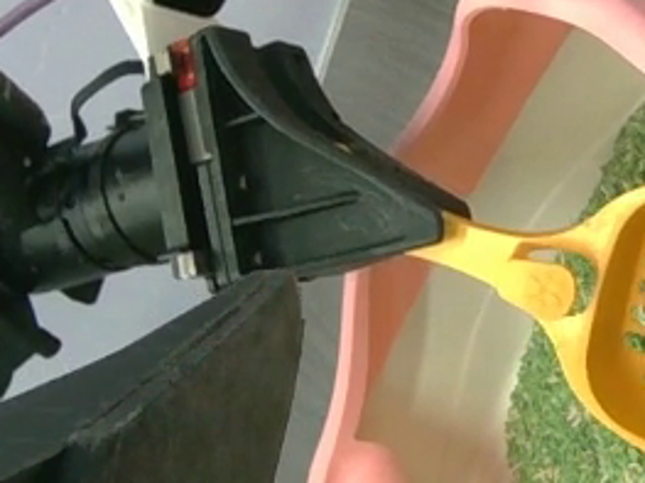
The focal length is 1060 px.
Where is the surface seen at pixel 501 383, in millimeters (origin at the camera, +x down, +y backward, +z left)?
(76, -568, -97)

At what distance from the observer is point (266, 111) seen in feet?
1.34

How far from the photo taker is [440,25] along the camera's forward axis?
0.70 metres

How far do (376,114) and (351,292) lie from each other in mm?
280

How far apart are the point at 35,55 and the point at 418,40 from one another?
0.29 meters

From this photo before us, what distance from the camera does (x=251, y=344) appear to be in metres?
0.13

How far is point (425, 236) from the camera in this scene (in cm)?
38.9

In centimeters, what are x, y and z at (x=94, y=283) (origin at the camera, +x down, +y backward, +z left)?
(1.7, -50.9, 9.7)

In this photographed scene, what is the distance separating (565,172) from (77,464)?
17.77 inches

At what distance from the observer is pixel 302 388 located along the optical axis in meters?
0.78

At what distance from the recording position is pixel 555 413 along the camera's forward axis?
0.53m

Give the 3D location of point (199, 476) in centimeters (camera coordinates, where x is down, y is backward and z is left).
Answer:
(2.4, -11.7, 1.2)

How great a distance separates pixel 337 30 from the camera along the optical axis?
815 millimetres

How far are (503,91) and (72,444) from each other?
0.40m

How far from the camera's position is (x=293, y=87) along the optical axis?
445mm

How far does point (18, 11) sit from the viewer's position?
2.647 ft
